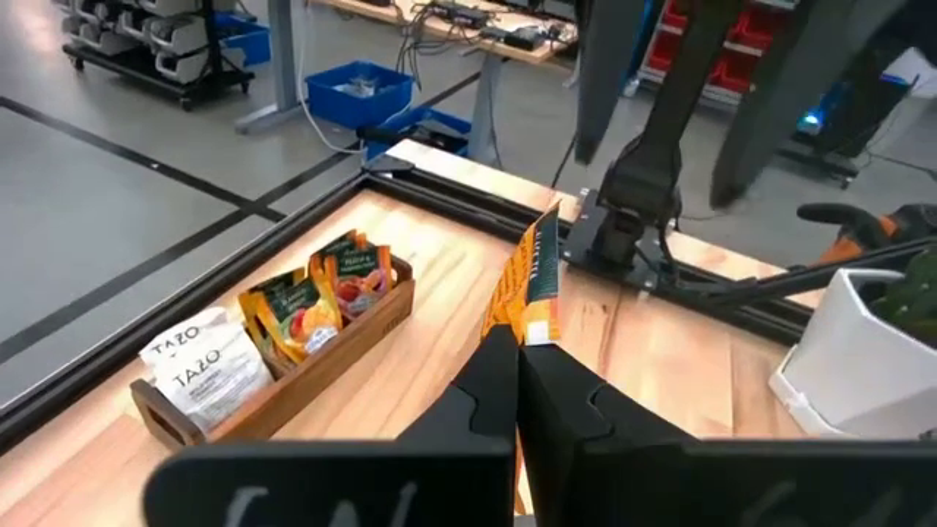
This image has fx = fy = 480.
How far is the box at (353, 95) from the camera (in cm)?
287.1
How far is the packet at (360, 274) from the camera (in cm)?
47.2
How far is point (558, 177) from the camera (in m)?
2.692
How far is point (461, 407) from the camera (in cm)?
6.8
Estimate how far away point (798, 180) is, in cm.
323.4
